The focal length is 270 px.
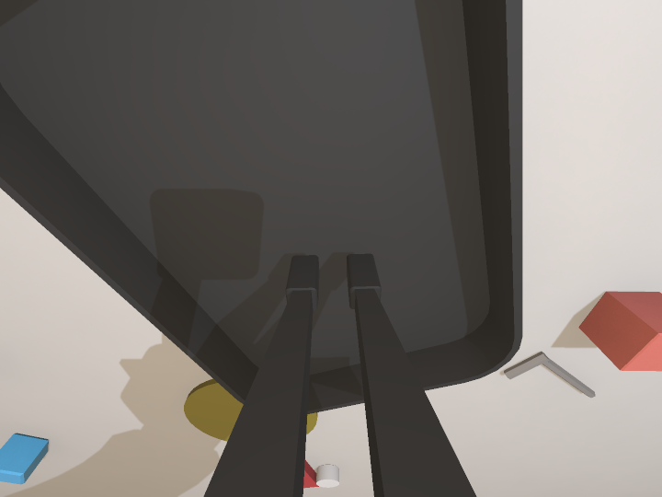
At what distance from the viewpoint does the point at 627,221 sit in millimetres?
118

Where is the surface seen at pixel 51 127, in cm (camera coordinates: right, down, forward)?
(-9.7, -4.2, 9.4)

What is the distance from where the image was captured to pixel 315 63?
84 millimetres

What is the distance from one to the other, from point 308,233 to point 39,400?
0.252 metres

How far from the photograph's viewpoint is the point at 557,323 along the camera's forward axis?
0.154m

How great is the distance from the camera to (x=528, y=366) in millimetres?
169

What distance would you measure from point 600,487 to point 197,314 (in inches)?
18.52

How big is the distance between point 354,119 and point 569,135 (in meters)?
0.079

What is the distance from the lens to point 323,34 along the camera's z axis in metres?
0.080

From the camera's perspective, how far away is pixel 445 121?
9.3 cm

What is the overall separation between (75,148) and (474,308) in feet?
0.614

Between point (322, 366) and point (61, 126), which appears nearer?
point (61, 126)

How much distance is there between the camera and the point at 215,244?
0.120 m

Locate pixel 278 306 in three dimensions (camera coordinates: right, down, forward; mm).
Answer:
(-28, 31, 142)

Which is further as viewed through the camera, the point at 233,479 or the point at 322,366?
the point at 322,366

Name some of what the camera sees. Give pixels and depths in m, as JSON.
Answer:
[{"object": "hex key", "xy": [550, 364], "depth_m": 0.167}, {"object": "tray", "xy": [279, 169], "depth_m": 0.102}, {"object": "cap", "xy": [327, 476], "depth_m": 0.258}, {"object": "block", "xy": [628, 329], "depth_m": 0.129}]

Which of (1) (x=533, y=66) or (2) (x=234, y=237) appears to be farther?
(2) (x=234, y=237)

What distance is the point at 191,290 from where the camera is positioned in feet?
0.445
